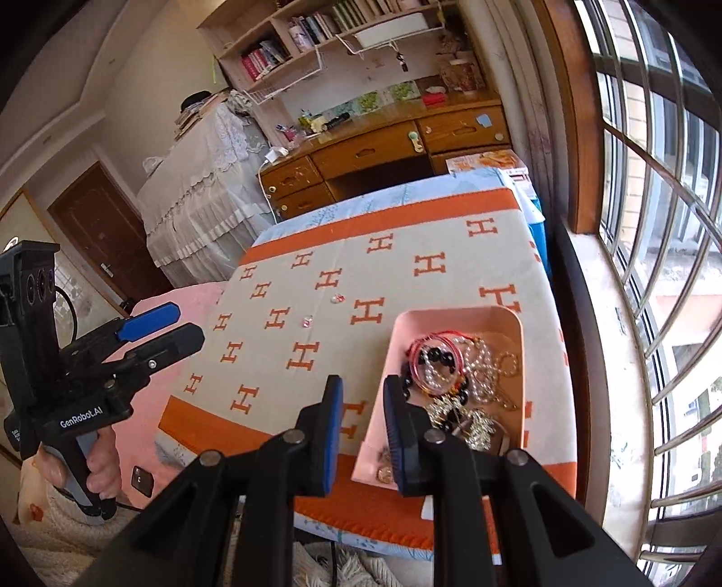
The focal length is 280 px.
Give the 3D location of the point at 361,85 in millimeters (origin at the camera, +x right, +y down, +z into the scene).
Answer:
(-2, -1253, 1155)

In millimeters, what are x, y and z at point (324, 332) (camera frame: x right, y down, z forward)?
(-53, 30, 388)

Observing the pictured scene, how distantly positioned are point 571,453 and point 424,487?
20.5cm

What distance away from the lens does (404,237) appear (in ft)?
1.48

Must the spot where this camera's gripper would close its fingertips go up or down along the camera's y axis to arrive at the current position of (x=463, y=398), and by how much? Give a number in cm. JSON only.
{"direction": "down", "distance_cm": 4.2}

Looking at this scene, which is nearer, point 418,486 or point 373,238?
point 418,486

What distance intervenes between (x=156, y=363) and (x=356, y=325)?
269mm

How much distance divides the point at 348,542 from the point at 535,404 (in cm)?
22.0

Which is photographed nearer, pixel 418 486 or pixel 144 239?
pixel 418 486

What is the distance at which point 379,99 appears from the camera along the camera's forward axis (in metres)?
1.21

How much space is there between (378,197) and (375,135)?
55.2 centimetres

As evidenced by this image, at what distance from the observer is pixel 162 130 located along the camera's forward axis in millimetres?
1293

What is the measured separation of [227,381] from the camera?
1.356ft

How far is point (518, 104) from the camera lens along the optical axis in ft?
2.09

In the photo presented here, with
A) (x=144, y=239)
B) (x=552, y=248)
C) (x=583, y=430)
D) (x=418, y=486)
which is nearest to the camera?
(x=418, y=486)

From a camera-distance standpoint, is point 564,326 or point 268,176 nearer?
point 564,326

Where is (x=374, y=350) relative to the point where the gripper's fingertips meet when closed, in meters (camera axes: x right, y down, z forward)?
(0.014, 0.011, 0.203)

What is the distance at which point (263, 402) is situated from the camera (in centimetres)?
35.1

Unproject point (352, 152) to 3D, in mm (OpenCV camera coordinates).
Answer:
(-39, -668, 1025)

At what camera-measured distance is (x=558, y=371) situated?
8.46 inches

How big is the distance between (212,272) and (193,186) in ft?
2.14

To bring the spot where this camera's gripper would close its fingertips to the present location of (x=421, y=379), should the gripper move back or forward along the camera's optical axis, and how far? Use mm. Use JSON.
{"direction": "forward", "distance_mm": 141}

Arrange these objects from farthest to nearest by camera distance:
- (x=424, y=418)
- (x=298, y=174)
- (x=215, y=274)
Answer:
1. (x=215, y=274)
2. (x=298, y=174)
3. (x=424, y=418)

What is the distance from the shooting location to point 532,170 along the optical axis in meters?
0.82

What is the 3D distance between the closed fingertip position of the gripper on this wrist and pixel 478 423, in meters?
0.13

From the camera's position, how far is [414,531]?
0.594ft

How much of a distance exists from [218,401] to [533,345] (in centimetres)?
45.1
